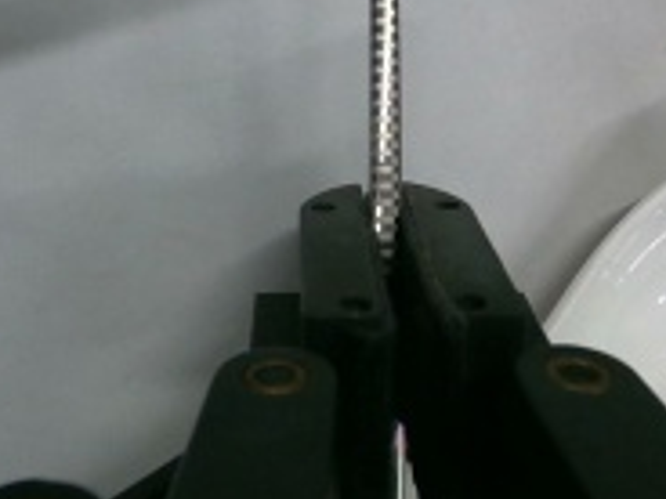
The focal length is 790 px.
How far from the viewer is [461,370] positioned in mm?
73

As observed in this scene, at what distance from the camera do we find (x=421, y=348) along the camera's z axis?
3.17 inches

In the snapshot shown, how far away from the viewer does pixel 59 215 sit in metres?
0.099

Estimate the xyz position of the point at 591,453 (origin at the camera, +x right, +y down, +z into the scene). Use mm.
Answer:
(19, 15, 61)

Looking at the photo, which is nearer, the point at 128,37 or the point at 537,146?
the point at 128,37

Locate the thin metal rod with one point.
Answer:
(381, 77)

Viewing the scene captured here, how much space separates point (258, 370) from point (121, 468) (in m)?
0.040

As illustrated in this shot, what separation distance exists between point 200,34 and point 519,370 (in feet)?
0.215

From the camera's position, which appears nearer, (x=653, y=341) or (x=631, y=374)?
(x=631, y=374)

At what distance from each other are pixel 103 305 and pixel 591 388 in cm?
6.1

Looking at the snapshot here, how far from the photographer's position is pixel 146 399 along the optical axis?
0.102 metres

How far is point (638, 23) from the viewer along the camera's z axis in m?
0.138

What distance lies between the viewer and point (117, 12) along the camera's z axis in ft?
0.341

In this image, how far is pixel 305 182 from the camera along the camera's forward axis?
0.368 ft

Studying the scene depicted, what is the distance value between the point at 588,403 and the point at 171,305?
5.7cm

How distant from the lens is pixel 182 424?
0.339 ft

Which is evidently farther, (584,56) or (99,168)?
(584,56)

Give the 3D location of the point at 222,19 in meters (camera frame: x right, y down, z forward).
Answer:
(-0.016, -0.033, 0.109)
